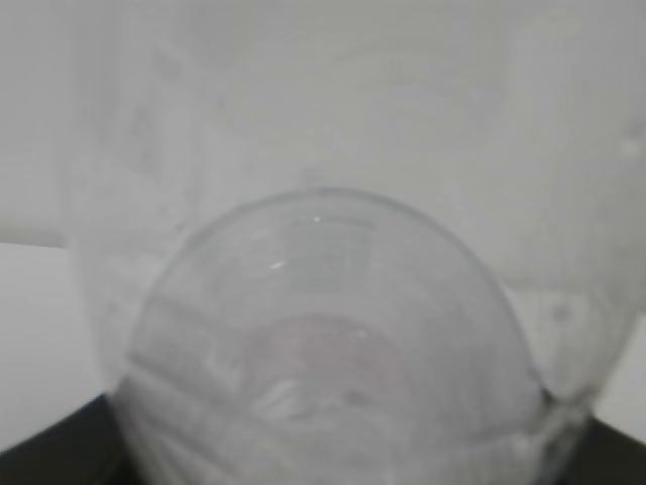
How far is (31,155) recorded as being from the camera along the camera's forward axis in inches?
14.08

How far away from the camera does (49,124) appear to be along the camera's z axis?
0.343 metres

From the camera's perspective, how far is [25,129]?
1.136 feet

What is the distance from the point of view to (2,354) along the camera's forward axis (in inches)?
12.26

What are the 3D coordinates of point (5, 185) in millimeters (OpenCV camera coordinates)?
(-239, -29, 373)

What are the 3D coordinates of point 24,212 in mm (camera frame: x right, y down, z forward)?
(-232, -9, 386)

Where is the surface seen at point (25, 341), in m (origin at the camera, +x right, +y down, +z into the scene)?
(-0.192, 0.075, 0.321)

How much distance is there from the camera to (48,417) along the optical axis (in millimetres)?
278

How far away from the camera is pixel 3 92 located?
332 mm

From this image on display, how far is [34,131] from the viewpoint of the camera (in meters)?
0.347

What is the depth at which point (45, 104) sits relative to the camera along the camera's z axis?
0.335m

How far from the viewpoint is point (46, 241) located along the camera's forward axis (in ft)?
1.319
